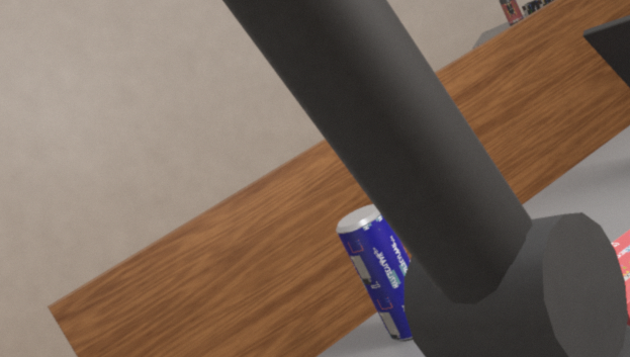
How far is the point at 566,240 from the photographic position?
502 mm

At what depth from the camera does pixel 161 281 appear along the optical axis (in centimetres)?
109.7

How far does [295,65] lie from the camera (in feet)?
1.461

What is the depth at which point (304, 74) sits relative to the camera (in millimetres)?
446

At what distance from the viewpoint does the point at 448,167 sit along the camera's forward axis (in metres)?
0.468

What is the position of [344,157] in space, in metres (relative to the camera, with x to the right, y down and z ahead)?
(0.018, -0.013, 0.482)

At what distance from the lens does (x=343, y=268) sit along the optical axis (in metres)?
1.229

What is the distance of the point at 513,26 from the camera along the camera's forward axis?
55.15 inches

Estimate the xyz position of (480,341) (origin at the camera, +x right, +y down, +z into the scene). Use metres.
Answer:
(0.109, 0.107, 0.513)

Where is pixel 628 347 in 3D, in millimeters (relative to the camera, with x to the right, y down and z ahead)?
(214, 115, 536)

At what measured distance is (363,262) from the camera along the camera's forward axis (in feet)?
2.493

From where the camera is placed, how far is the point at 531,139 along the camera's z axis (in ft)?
4.619

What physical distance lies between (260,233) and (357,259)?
423 mm

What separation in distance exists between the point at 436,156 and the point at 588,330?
153mm

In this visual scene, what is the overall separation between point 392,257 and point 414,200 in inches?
11.42
